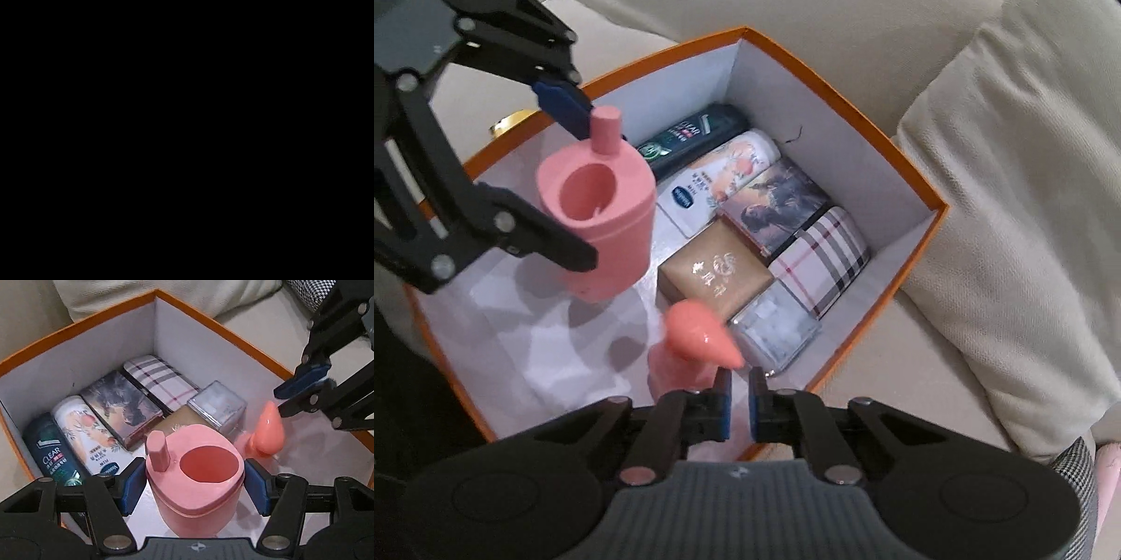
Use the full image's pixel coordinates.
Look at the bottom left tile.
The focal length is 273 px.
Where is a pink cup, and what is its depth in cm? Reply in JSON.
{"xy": [196, 483], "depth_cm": 12.6}
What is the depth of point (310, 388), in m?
0.196
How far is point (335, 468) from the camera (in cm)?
23.6
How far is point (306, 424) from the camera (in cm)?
23.8
